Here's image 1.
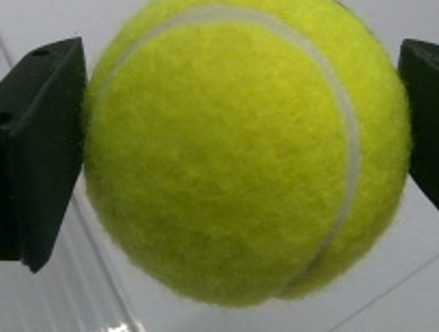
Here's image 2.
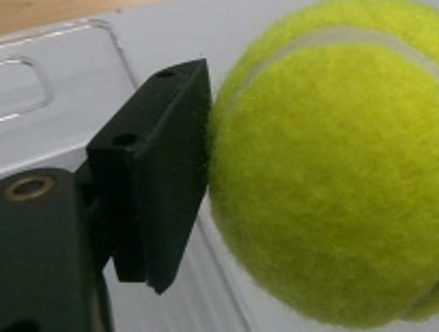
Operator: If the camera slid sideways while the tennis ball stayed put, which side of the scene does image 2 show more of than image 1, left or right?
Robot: left
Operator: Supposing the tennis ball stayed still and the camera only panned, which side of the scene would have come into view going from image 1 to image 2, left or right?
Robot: left
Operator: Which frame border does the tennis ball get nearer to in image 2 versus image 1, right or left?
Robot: right
